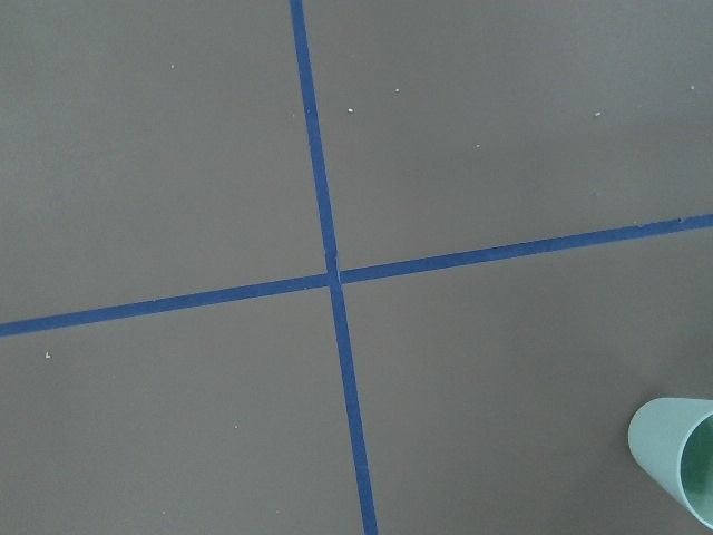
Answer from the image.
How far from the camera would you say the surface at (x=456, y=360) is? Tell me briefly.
Its depth is about 15.1 inches.
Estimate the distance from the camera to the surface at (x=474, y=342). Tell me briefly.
It's roughly 15.1 inches from the lens.
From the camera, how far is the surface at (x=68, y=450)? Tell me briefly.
Roughly 15.1 inches from the viewpoint.
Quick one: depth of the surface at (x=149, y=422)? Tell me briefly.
About 15.1 inches from the camera.
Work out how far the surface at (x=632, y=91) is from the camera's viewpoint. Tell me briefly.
Maybe 15.5 inches.
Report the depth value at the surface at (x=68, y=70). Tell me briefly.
The surface at (x=68, y=70) sits about 15.9 inches away.
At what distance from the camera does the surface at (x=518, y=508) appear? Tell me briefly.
Somewhere near 14.8 inches.
